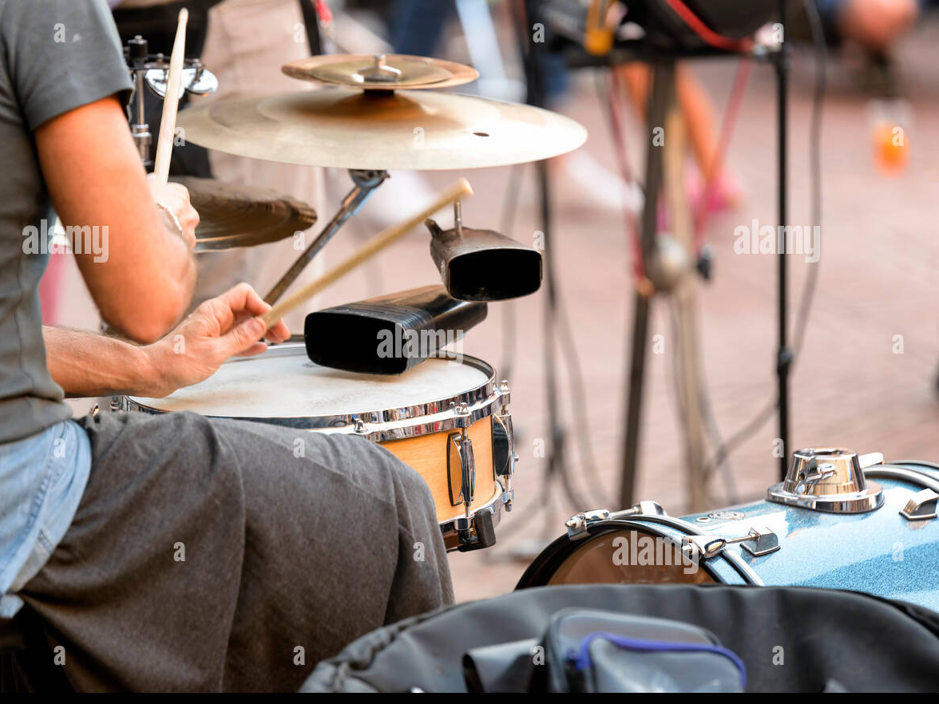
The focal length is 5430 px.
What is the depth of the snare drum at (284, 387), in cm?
504.7
